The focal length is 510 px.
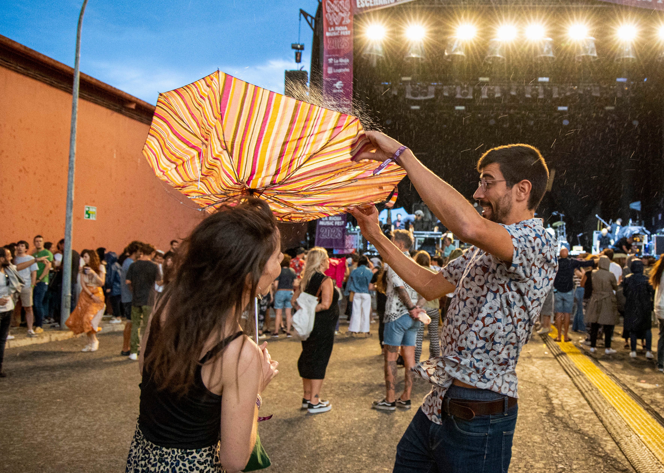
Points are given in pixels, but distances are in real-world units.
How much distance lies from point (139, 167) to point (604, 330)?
1379cm

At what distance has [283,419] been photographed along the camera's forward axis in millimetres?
5484

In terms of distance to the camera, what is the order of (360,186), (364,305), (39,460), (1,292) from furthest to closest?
1. (364,305)
2. (1,292)
3. (39,460)
4. (360,186)

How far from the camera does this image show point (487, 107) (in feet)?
70.3

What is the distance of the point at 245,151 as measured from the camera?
7.55 ft

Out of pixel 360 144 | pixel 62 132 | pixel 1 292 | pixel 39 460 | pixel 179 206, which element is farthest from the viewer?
pixel 179 206

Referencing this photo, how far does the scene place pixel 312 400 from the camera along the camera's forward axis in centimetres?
576

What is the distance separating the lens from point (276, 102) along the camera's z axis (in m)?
2.16

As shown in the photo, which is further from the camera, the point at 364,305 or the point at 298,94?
the point at 364,305

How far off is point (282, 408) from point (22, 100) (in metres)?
10.6

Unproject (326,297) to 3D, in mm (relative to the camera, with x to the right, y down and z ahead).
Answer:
(-68, 736, 6078)

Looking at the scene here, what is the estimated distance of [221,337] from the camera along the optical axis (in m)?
1.56

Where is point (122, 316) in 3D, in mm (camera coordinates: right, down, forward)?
(-5736, 2183, 13828)

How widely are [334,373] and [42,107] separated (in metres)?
10.3

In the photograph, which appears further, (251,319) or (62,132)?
(62,132)

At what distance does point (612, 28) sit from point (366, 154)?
751 inches

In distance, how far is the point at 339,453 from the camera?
455 cm

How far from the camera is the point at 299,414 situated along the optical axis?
5.68m

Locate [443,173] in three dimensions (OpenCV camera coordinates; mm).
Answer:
(5587, -3154, 25266)

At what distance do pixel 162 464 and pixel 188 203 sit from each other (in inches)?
60.1

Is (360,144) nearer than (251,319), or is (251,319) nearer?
(251,319)

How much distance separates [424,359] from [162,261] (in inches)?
224

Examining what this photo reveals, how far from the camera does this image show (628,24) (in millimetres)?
17172
